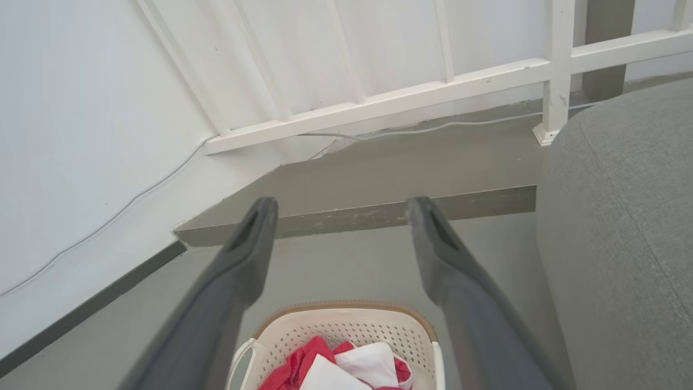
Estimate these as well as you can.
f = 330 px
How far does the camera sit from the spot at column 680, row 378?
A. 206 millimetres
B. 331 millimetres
A.
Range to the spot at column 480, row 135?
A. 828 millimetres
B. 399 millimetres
A.
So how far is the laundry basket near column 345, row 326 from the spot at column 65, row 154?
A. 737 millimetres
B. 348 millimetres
A.
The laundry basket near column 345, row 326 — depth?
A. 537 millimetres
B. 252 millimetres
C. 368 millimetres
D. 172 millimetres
A.
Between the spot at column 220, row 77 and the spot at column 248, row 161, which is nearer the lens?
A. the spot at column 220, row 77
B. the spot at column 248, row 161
A.
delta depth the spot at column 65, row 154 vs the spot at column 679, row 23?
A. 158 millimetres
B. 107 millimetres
A.
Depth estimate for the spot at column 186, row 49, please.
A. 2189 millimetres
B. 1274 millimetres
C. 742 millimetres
C.
